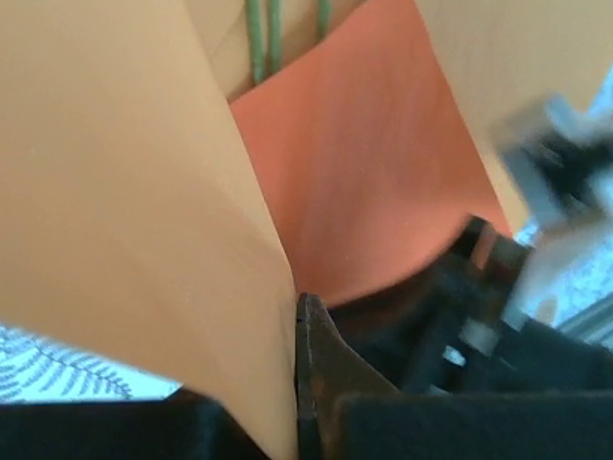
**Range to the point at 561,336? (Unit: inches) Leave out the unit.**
9

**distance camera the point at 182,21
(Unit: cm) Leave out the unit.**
23

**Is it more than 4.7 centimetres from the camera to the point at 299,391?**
Yes

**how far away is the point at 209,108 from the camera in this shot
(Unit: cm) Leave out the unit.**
24

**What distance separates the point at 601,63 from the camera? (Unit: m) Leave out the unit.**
0.46

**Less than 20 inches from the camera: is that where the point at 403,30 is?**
Yes

